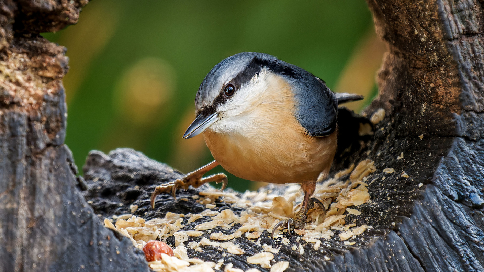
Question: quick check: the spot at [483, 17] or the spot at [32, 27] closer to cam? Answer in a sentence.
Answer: Checking the spot at [483, 17] against the spot at [32, 27], the one with less depth is the spot at [32, 27].

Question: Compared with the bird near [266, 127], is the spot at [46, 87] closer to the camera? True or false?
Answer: true

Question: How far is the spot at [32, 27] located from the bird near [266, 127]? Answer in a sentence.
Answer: The segment joining the spot at [32, 27] and the bird near [266, 127] has a length of 8.1 cm.

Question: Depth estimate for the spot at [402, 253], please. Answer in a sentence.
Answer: Measured from the camera, the spot at [402, 253] is 16.2 cm away.

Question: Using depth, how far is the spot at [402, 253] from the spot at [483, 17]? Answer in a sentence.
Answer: In the real scene, the spot at [402, 253] and the spot at [483, 17] are separated by 7.2 cm, point to point.

